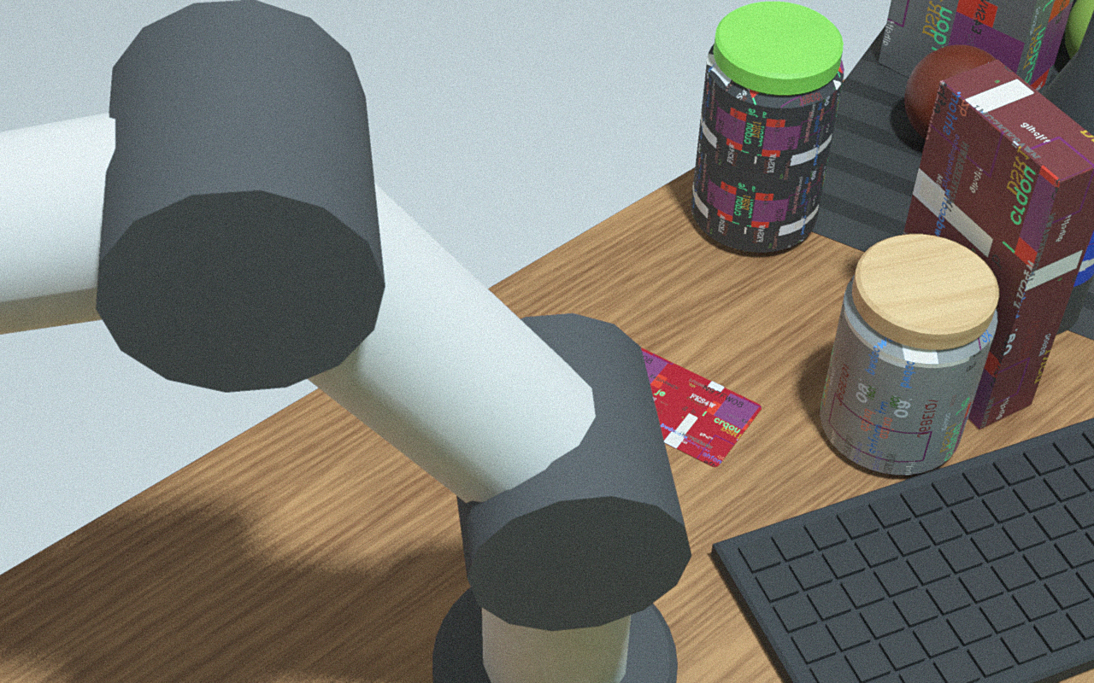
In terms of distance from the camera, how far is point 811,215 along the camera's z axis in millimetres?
992

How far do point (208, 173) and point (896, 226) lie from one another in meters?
0.630

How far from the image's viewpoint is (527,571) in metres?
0.629

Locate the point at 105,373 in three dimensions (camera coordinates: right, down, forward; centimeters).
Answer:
(-53.9, 3.9, 199.8)

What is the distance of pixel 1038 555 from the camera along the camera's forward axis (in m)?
0.829

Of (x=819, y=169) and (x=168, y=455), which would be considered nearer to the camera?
(x=819, y=169)

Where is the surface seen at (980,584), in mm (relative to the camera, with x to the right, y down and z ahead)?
(216, 121, 816)

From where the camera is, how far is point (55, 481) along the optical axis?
188.2 cm

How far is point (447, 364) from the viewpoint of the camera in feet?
1.859

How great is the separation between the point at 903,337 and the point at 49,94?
1.832 m

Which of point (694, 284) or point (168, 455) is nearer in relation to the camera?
point (694, 284)

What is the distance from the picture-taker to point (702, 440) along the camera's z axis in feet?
2.948

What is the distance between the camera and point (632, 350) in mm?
676

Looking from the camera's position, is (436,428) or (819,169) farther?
(819,169)

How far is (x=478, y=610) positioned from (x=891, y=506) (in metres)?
0.226

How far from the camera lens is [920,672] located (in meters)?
0.781

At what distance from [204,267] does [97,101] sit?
197.2 centimetres
